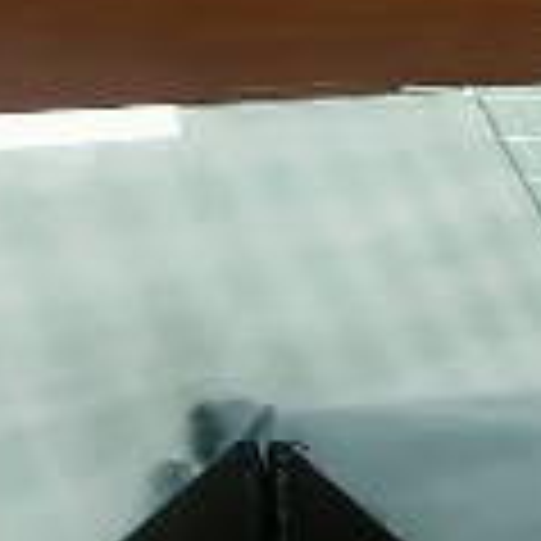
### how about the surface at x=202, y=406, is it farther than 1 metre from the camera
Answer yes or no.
No

